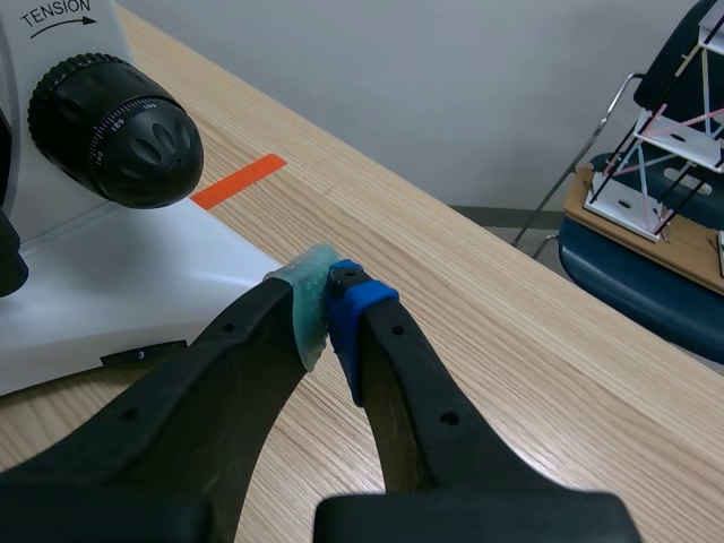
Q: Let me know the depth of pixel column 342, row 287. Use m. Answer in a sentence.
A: The camera is separated from pixel column 342, row 287 by 0.109 metres.
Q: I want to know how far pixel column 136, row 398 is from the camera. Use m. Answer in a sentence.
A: Pixel column 136, row 398 appears at a camera distance of 0.068 metres.
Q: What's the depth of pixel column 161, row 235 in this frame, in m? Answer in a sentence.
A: The camera is separated from pixel column 161, row 235 by 0.245 metres.
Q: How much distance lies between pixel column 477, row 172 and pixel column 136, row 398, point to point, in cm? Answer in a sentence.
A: The estimated distance from pixel column 136, row 398 to pixel column 477, row 172 is 127.9 centimetres.
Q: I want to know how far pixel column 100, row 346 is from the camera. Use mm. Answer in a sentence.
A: From where the picture was taken, pixel column 100, row 346 is about 225 millimetres away.
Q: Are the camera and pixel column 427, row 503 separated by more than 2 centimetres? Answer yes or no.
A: Yes.
